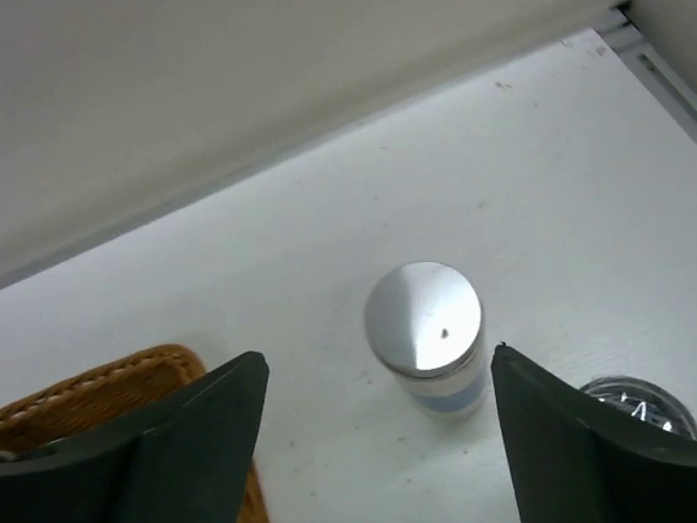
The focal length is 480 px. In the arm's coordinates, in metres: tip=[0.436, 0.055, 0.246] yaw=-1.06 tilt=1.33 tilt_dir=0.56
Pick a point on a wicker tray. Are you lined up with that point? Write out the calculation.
Wicker tray: pixel (91, 398)
Going straight down, the gripper lands at: (456, 457)
Gap right in the picture ≈ -0.271 m
Gap up in the picture ≈ 0.045 m
Picture right, in the arm's axes = (cos(yaw), sin(yaw)) = (cos(-1.06), sin(-1.06)) = (0.489, -0.872)
Picture up, in the arm's axes = (-sin(yaw), cos(yaw)) = (0.872, 0.489)
Move = gap right × picture right + gap up × picture up = -0.271 × (0.489, -0.872) + 0.045 × (0.872, 0.489) = (-0.093, 0.258) m
New position = tip + move = (0.436, 0.055) + (-0.093, 0.258) = (0.343, 0.313) m
Length of the move = √((-0.093)² + 0.258²) = 0.274 m
Lined up (within 0.02 m)? 0.274 ≥ 0.02, so no
